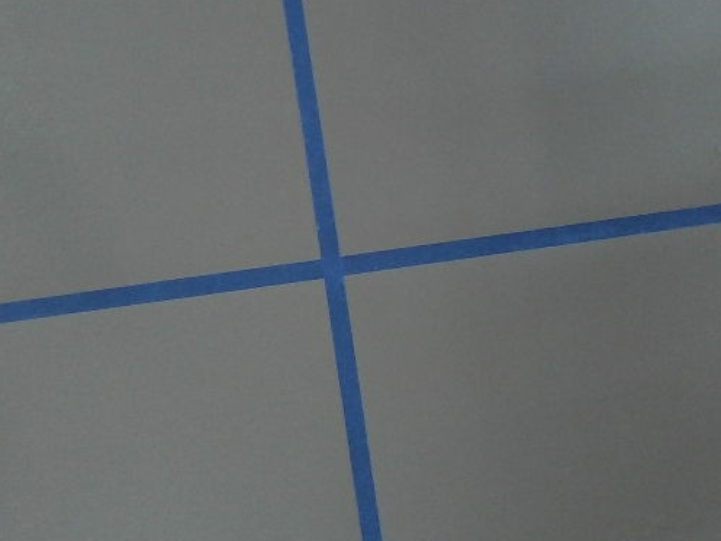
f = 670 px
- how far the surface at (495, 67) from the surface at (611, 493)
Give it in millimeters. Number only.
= 222
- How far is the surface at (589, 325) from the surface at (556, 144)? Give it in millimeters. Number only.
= 94
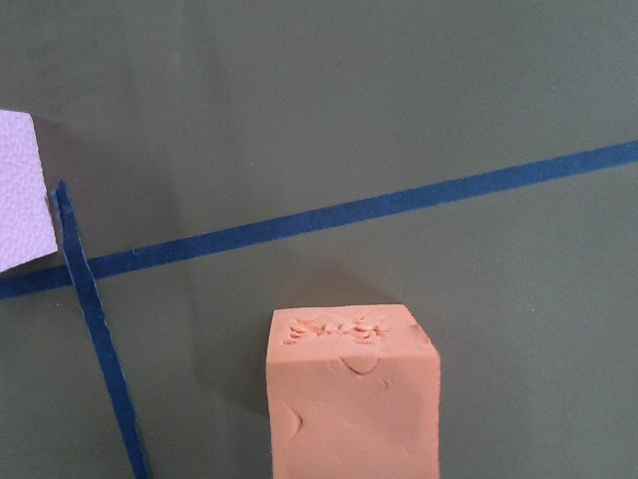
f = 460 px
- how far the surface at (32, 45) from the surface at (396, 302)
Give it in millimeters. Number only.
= 194
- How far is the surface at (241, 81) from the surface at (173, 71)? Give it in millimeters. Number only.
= 29
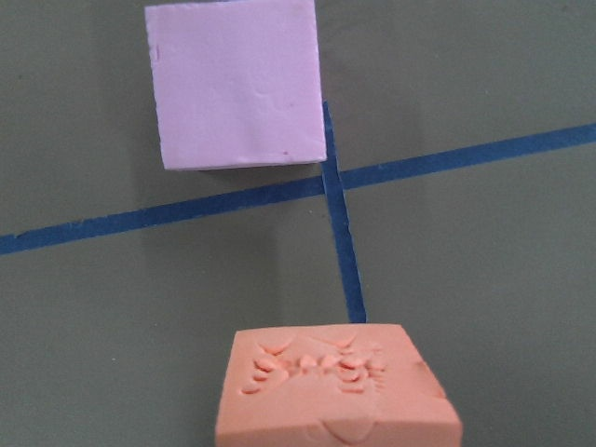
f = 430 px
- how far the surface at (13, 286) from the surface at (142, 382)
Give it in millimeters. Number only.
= 84
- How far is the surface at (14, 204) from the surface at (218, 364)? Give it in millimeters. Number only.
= 134
